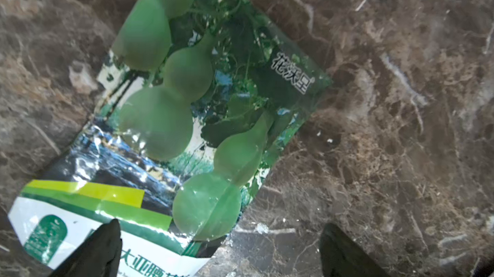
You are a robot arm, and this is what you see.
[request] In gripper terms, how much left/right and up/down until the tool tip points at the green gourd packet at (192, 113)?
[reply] Left: 1.3 centimeters / up: 2.6 centimeters
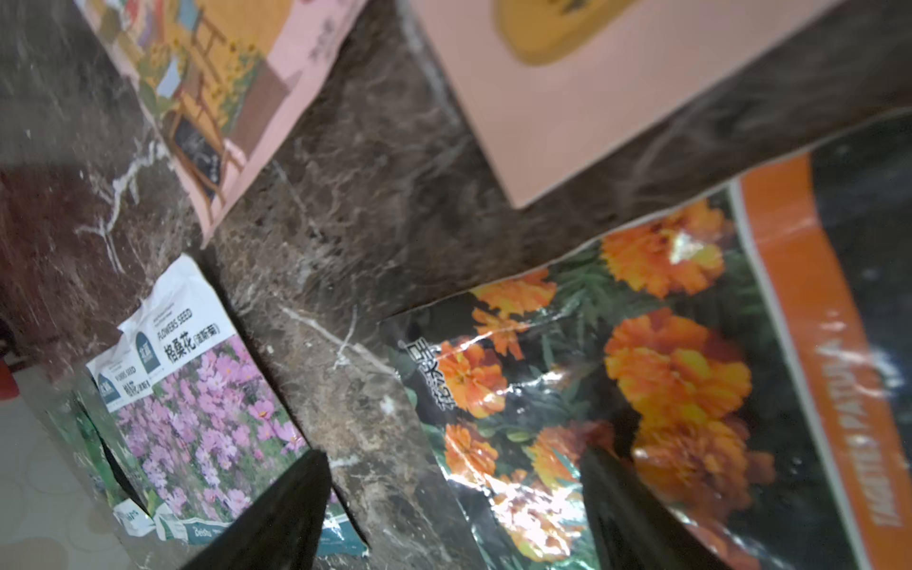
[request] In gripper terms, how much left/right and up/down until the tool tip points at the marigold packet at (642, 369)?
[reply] Right: 4.5 centimeters / up: 3.6 centimeters
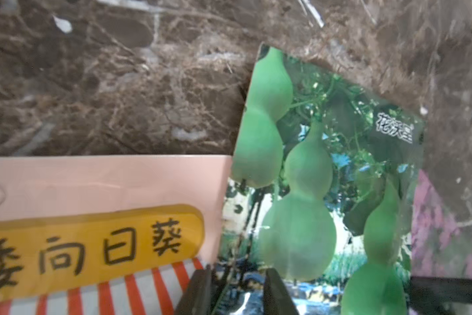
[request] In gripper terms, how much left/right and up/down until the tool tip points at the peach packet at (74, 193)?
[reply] Left: 5.8 centimeters / up: 4.0 centimeters
